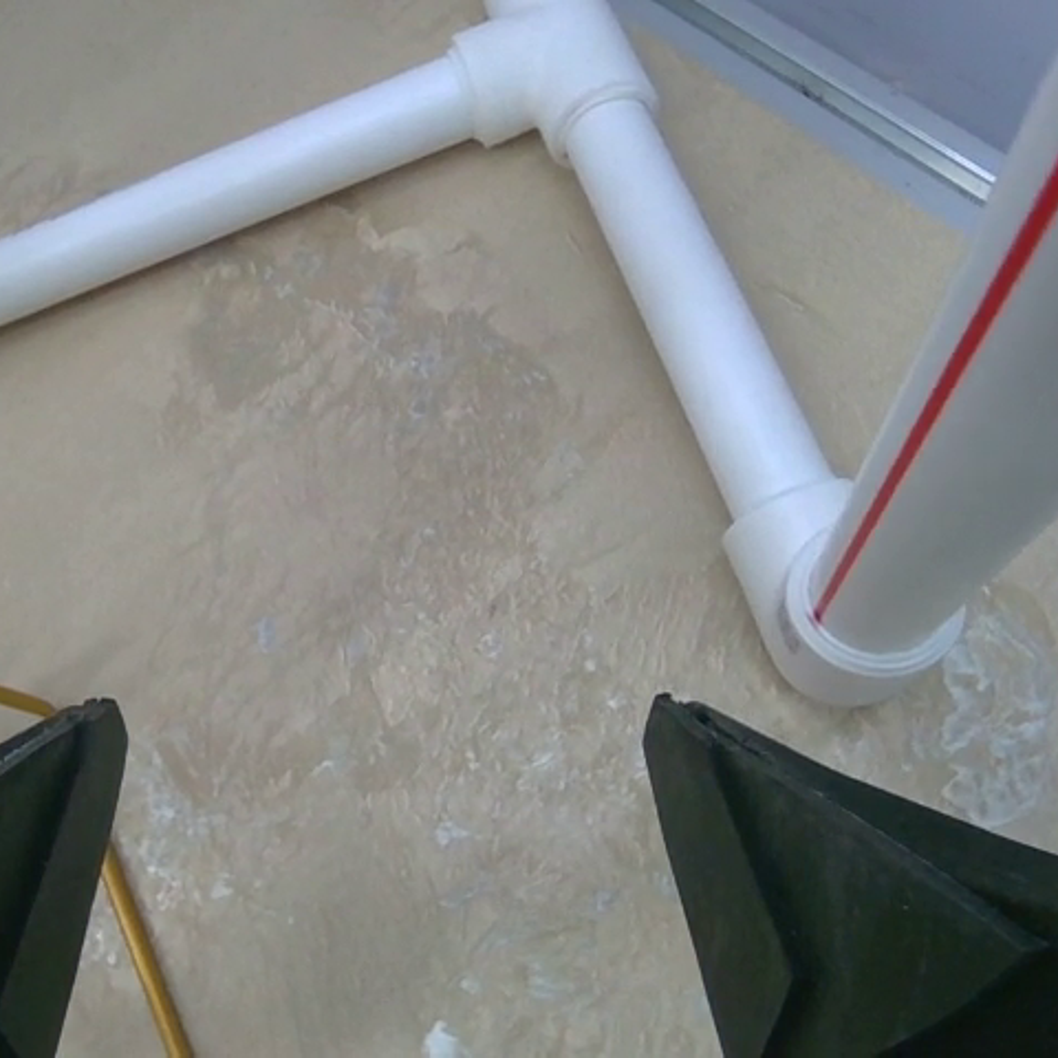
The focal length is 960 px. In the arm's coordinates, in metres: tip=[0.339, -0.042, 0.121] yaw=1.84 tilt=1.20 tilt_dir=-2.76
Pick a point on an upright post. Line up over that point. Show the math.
Upright post: pixel (1037, 329)
Going straight down, the gripper lands at: (506, 858)
Error right in the image ≈ 0.081 m
Error up in the image ≈ 0.024 m
Image right, in the arm's axes = (cos(yaw), sin(yaw)) = (cos(1.84), sin(1.84)) = (-0.266, 0.964)
Image up, in the arm's axes = (-sin(yaw), cos(yaw)) = (-0.964, -0.266)
Move = error right · image right + error up · image up = 0.081 · (-0.266, 0.964) + 0.024 · (-0.964, -0.266) = (-0.045, 0.072) m
Goal = tip + move = (0.339, -0.042) + (-0.045, 0.072) = (0.294, 0.030) m
Distance to move = √((-0.045)² + 0.072²) = 0.085 m
Lined up to begin with (within 0.02 m)? 0.085 ≥ 0.02, so no
